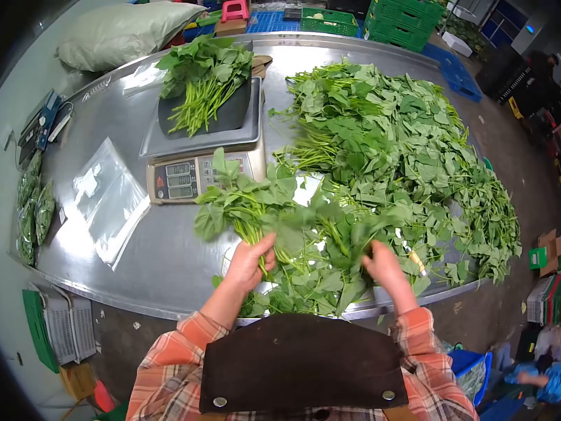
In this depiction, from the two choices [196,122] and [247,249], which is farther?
[196,122]

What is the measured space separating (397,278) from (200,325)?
0.36 m

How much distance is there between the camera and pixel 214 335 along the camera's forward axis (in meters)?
0.30

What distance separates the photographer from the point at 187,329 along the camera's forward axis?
0.29 meters

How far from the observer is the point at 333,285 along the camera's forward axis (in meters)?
0.45

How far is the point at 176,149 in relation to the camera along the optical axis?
489 millimetres

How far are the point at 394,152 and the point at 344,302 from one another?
1.264ft

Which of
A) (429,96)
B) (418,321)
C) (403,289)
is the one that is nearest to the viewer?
(418,321)

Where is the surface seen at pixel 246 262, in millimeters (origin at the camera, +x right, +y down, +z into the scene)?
(-56, 86, 348)

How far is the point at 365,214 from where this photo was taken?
528 millimetres

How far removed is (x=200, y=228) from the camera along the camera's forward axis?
0.46 m

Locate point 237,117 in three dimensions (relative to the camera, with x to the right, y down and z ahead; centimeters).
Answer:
(-11.0, -22.7, 49.0)

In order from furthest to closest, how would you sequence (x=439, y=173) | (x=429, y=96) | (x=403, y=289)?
(x=429, y=96) → (x=439, y=173) → (x=403, y=289)

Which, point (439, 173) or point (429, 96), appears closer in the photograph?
point (439, 173)

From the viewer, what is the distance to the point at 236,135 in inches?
19.17

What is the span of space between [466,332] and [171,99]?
2.15 meters

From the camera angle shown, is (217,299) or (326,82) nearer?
(217,299)

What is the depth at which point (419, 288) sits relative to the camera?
468 mm

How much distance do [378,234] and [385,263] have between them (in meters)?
0.13

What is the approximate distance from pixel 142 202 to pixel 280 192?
409 mm

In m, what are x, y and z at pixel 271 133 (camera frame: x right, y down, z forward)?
(-0.030, -0.225, 0.607)

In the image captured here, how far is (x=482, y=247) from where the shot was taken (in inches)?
18.23

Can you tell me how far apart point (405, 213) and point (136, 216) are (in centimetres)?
73.8
